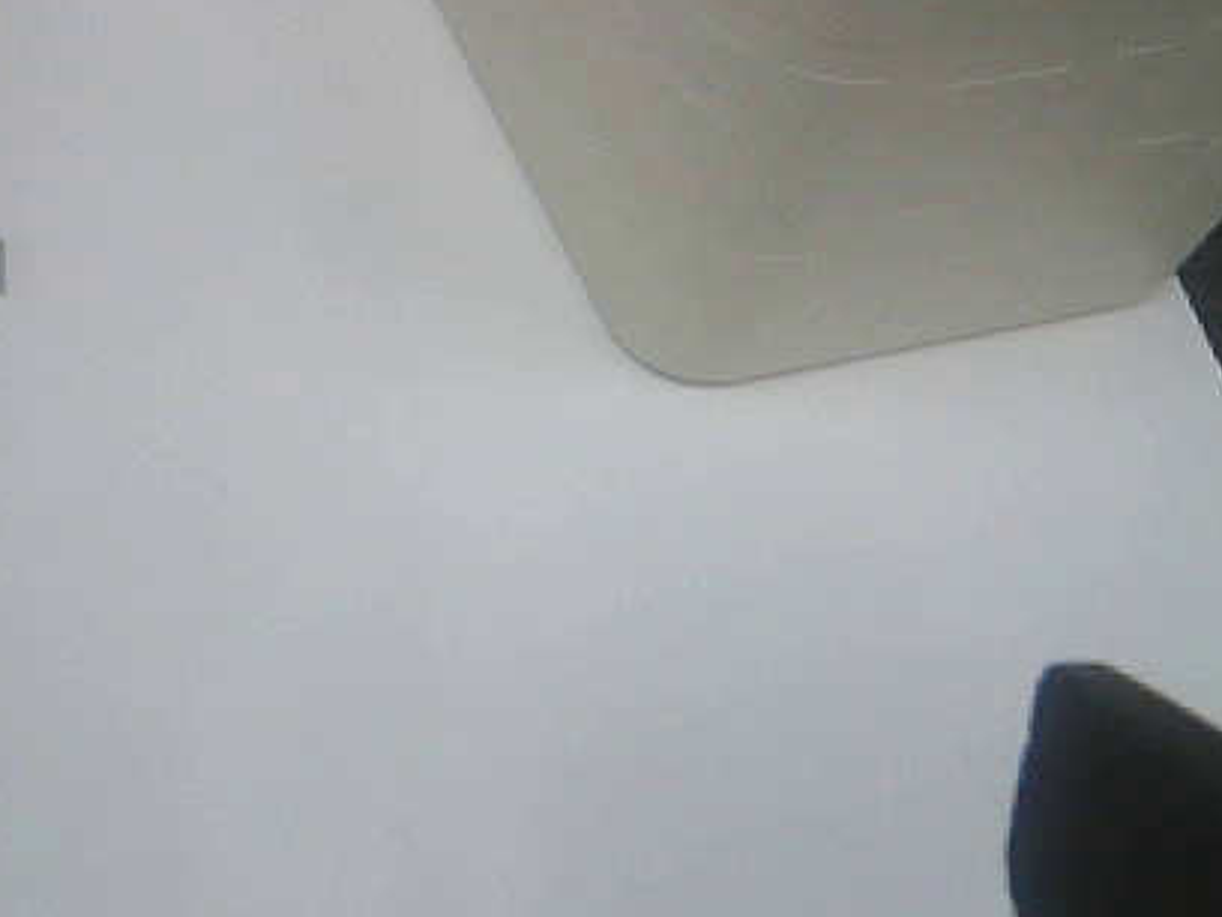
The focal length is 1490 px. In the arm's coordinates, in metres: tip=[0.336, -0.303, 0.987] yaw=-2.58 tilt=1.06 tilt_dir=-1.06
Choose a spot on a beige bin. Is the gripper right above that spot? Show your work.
Beige bin: at (861, 55)
Spot straight below the gripper: below the picture
Error right in the picture: about 0.109 m
Error up in the picture: about 0.227 m
Picture right, in the arm's axes = (cos(yaw), sin(yaw)) = (cos(-2.58), sin(-2.58)) = (-0.846, -0.533)
Picture up, in the arm's axes = (-sin(yaw), cos(yaw)) = (0.533, -0.846)
Move = error right * picture right + error up * picture up = 0.109 * (-0.846, -0.533) + 0.227 * (0.533, -0.846) = (0.029, -0.250) m
Target = tip + move = (0.336, -0.303) + (0.029, -0.250) = (0.365, -0.553) m
Distance to move = sqrt(0.029^2 + (-0.250)^2) = 0.252 m
Lined up (within 0.02 m)? 0.252 >= 0.02, so no
